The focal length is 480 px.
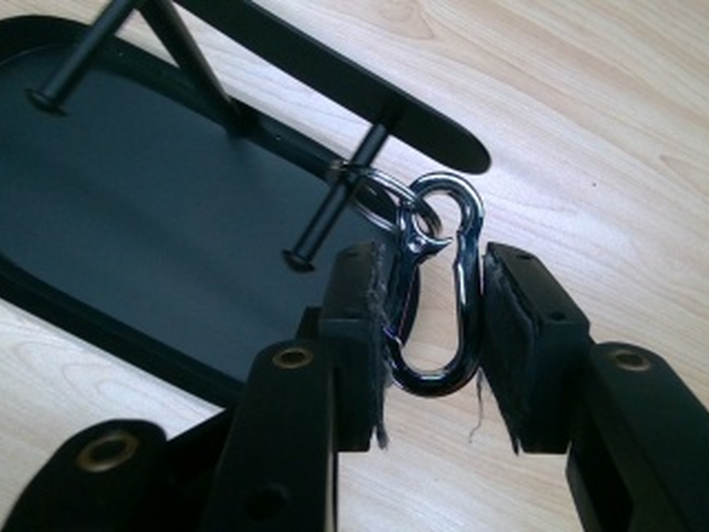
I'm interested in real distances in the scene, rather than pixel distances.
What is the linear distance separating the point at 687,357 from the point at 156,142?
0.366 m

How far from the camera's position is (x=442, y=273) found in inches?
11.84

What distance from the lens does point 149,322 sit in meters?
0.298

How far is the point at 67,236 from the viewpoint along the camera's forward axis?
30.0cm

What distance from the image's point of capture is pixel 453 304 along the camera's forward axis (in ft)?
0.983

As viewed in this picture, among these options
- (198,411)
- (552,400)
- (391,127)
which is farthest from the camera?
(198,411)

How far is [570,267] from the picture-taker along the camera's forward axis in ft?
0.992

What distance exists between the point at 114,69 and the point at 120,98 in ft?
0.058

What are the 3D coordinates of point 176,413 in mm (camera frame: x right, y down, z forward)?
(-105, 88, 296)

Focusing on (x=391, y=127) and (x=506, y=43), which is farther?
(x=506, y=43)

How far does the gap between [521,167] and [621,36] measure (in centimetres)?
11.7

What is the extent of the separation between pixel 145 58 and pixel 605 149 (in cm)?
29.5

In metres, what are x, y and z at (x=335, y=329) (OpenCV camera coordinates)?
(-0.003, 0.010, 0.075)

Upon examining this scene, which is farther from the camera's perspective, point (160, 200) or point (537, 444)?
point (160, 200)

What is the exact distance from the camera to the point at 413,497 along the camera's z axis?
0.295 m

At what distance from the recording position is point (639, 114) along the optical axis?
308mm

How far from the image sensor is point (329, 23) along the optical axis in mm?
308
